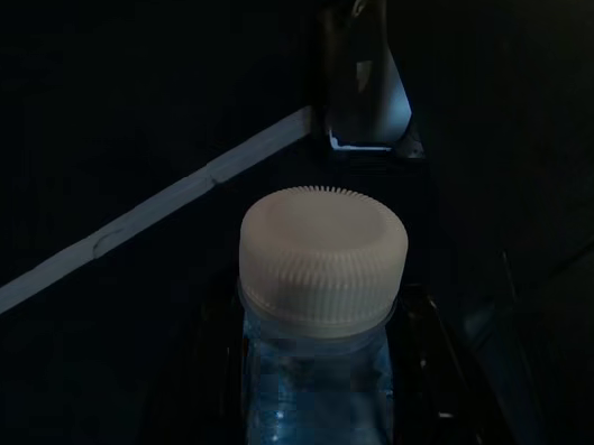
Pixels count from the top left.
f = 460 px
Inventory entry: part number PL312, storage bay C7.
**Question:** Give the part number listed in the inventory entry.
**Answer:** The part number listed is PL312.

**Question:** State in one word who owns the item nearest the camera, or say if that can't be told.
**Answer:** Unknown

**Question:** which one closer to camera, the spot at (184,223) or the white ribbed cap at pixel (325,260)?
**Answer:** white ribbed cap at pixel (325,260)

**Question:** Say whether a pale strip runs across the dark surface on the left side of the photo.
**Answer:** Yes, a pale strip runs diagonally across the dark surface on the left.

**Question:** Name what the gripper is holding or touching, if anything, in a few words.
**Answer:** A clear capped bottle

